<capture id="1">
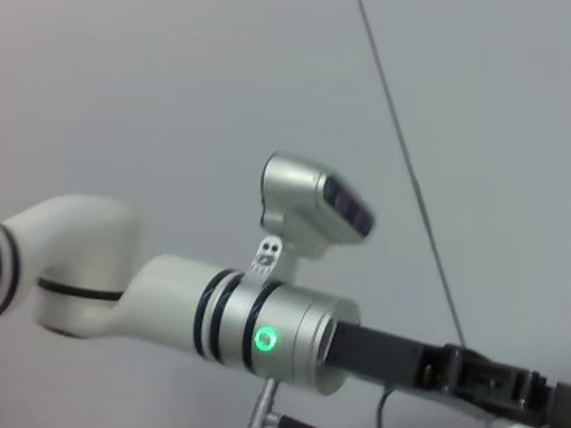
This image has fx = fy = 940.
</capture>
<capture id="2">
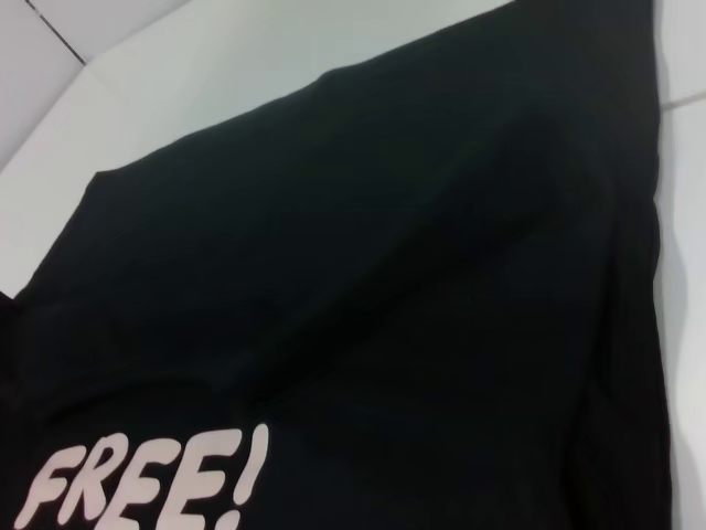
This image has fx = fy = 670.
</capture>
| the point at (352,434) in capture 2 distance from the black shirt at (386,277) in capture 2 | 8.6 centimeters |
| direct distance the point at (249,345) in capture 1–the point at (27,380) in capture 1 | 33.0 centimeters |
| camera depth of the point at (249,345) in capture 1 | 56.6 centimeters |
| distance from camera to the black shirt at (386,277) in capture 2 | 33.4 centimeters |
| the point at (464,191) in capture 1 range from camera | 84.0 centimeters |
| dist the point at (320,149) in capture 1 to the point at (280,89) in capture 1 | 6.2 centimeters |
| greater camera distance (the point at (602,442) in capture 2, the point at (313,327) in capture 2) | The point at (313,327) in capture 2 |
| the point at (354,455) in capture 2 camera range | 27.2 centimeters |
